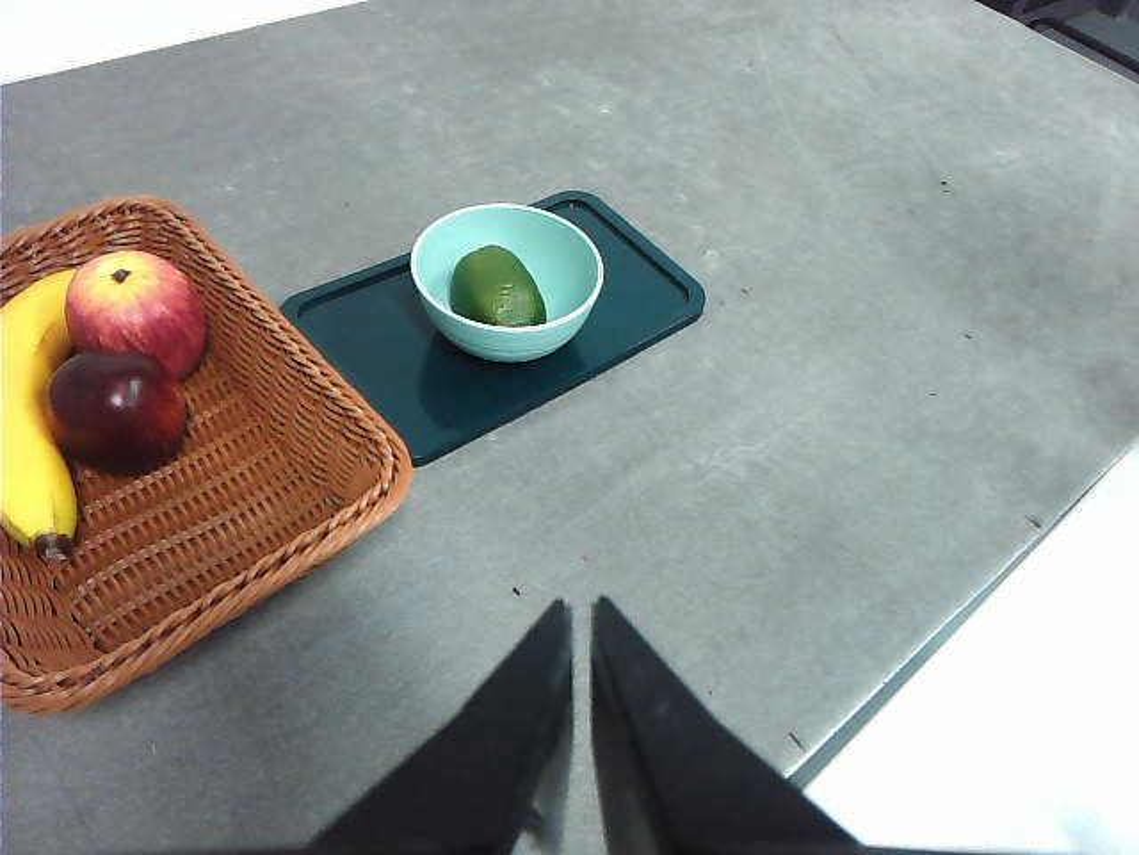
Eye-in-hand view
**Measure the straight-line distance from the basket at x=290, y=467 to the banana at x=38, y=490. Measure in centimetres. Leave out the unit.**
11.8

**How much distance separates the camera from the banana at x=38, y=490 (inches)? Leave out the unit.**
15.3

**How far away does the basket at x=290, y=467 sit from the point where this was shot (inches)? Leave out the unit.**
17.9

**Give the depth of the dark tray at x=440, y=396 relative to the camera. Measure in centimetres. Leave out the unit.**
50.9

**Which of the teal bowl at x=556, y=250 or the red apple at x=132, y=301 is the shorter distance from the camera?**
red apple

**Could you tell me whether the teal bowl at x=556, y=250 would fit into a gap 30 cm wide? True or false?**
true

